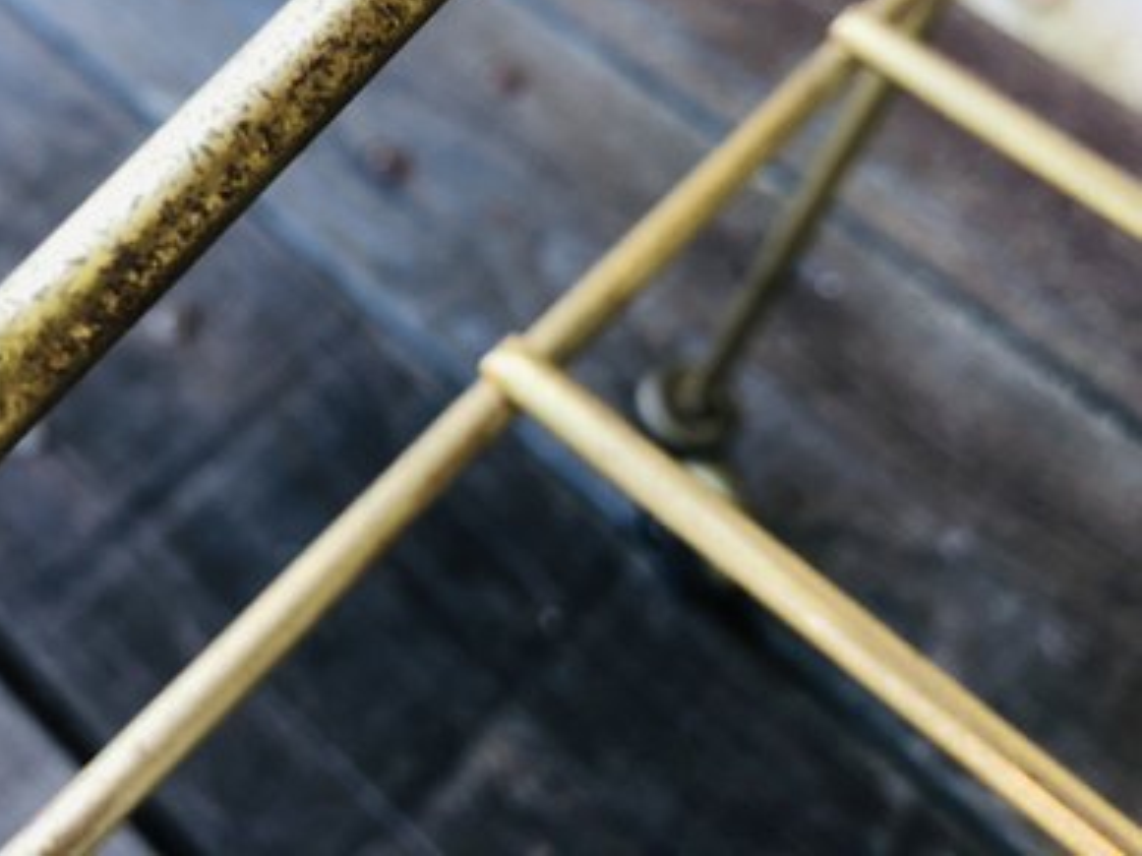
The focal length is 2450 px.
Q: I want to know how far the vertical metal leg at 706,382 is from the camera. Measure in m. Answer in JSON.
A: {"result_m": 0.454}
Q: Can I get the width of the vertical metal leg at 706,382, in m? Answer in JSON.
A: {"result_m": 0.006}
